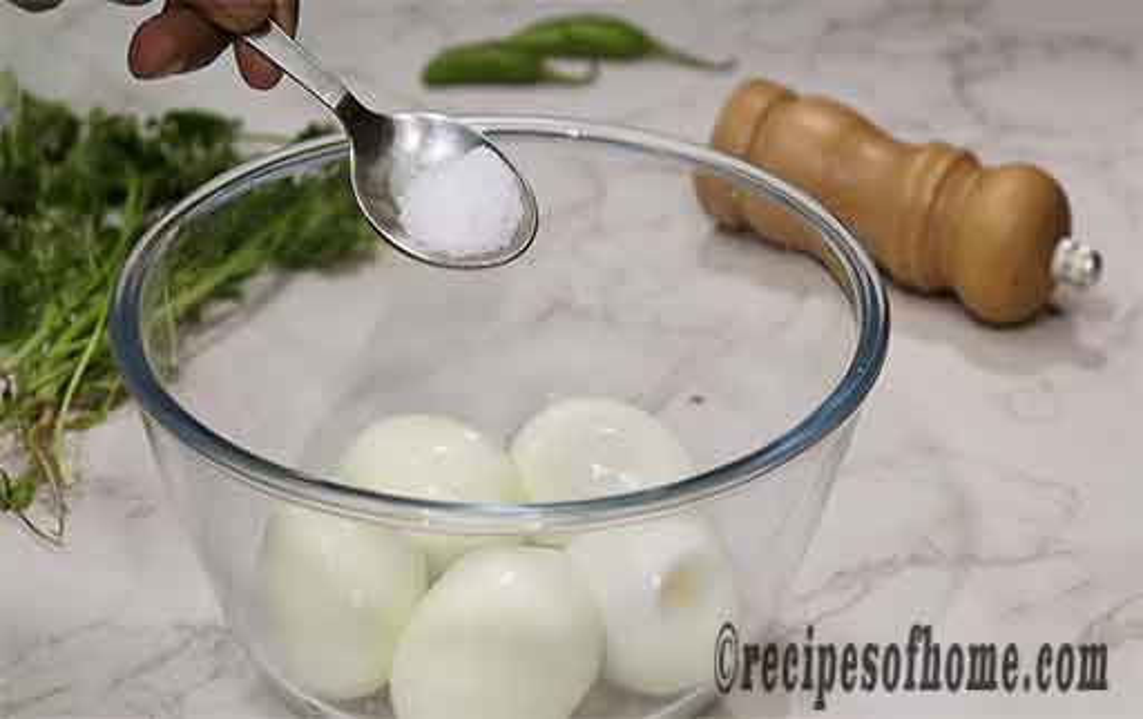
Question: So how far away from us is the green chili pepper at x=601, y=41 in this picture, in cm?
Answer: 98.6 cm

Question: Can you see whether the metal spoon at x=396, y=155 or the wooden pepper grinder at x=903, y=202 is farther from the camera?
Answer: the wooden pepper grinder

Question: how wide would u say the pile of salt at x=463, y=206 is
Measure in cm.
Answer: 2.5 cm

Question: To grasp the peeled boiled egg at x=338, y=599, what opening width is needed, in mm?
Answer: 44 mm

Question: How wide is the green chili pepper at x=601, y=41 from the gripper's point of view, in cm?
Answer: 1.5 cm

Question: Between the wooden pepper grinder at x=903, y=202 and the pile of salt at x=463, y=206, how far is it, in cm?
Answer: 18.2 cm

